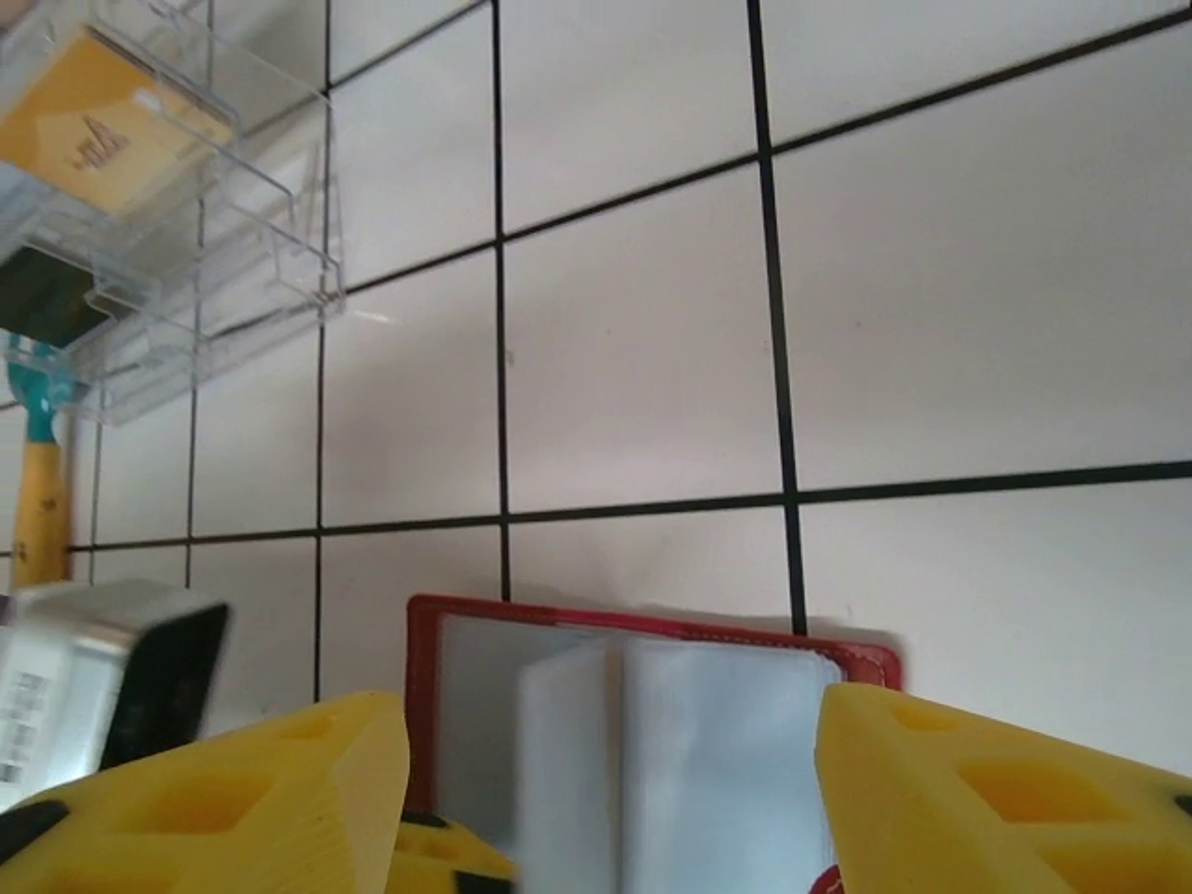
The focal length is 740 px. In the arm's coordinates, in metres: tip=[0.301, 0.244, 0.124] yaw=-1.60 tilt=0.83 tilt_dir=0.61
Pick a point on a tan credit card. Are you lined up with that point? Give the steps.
Tan credit card: at (105, 131)
Where the gripper would land if it went straight down: (849, 650)
Error right in the picture ≈ -0.239 m
Error up in the picture ≈ 0.190 m
Picture right, in the arm's axes = (cos(yaw), sin(yaw)) = (cos(-1.60), sin(-1.60)) = (-0.029, -1.000)
Picture up, in the arm's axes = (-sin(yaw), cos(yaw)) = (1.000, -0.029)
Move = error right * picture right + error up * picture up = -0.239 * (-0.029, -1.000) + 0.190 * (1.000, -0.029) = (0.197, 0.233) m
Target = tip + move = (0.301, 0.244) + (0.197, 0.233) = (0.498, 0.477) m
Length of the move = sqrt(0.197^2 + 0.233^2) = 0.305 m
Lined up (within 0.02 m)? 0.305 >= 0.02, so no
